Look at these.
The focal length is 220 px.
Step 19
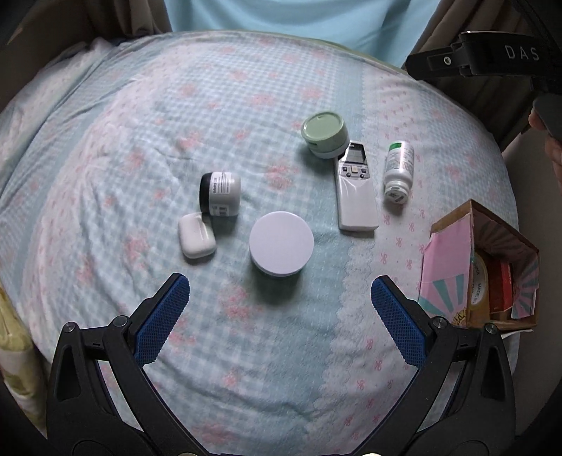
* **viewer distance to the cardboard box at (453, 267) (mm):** 210
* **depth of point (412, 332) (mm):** 61
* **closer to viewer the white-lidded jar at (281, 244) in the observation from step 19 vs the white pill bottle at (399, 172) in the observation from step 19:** white-lidded jar
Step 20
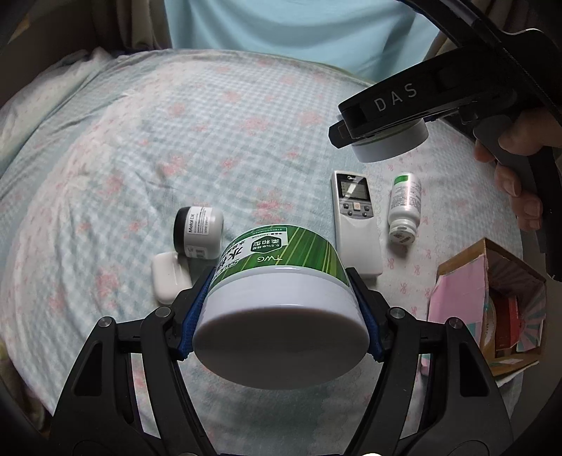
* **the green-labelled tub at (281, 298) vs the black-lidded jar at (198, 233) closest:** green-labelled tub
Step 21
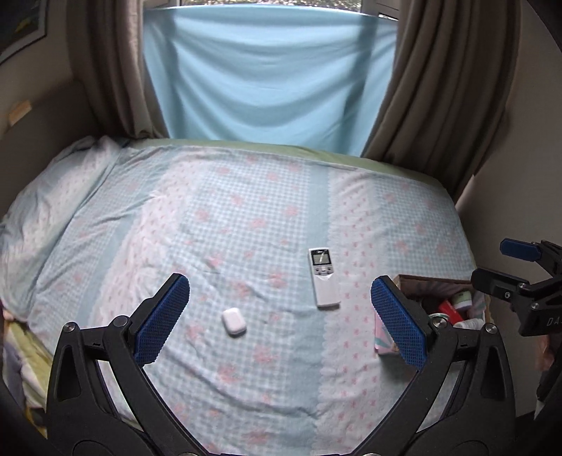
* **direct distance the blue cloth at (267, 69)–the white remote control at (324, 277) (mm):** 889
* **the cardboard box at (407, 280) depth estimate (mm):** 418
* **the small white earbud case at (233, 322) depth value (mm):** 414
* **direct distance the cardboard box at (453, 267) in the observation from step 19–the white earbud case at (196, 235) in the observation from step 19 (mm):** 332
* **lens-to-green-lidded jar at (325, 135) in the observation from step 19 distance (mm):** 291
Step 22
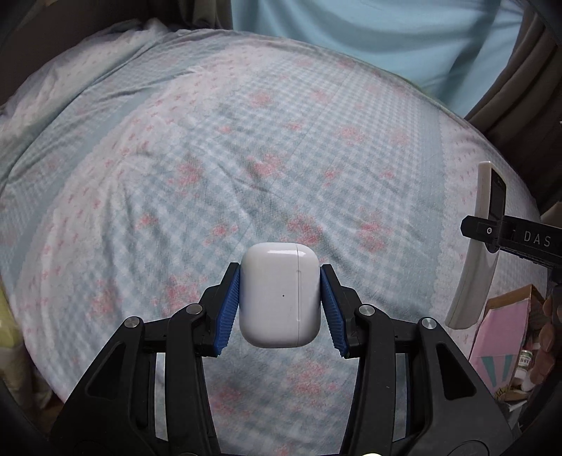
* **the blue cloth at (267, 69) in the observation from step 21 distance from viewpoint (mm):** 823
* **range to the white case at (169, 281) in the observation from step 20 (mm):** 197
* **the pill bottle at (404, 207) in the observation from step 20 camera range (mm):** 261
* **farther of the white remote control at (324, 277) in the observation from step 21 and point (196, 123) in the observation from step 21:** point (196, 123) in the observation from step 21
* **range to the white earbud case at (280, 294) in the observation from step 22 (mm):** 99
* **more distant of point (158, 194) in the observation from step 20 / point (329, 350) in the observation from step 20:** point (158, 194) in the observation from step 20
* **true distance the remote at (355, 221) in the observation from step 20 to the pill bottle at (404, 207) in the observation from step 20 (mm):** 75
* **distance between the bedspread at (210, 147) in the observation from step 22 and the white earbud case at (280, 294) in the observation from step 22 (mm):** 253
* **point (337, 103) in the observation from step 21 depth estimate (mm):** 909
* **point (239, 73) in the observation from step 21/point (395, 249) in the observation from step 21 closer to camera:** point (395, 249) in the observation from step 21
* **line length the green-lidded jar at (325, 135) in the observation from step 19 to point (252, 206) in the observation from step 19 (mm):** 144
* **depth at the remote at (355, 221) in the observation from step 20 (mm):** 267
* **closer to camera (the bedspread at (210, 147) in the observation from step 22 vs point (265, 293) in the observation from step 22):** point (265, 293) in the observation from step 22
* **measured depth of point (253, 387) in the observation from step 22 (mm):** 163
